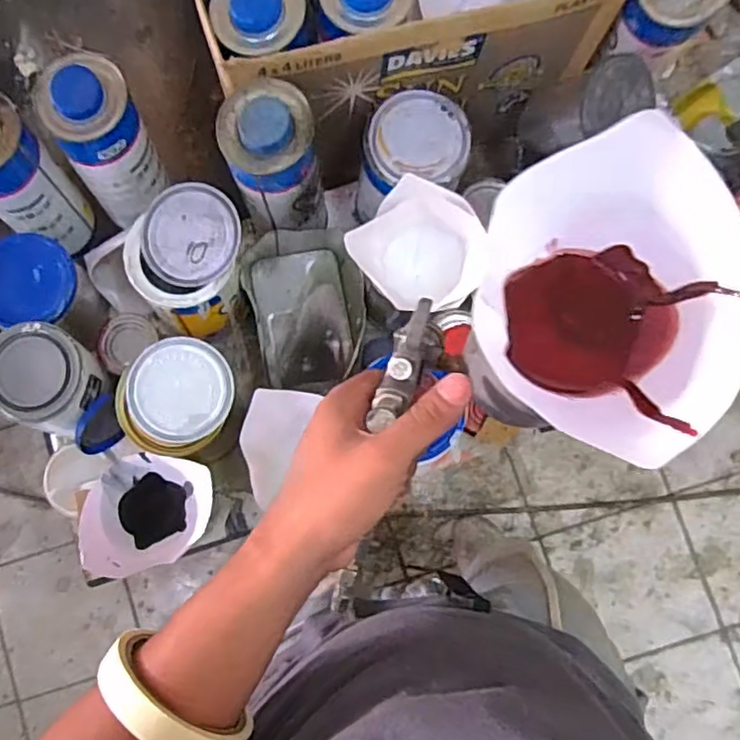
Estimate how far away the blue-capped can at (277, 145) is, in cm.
61.3
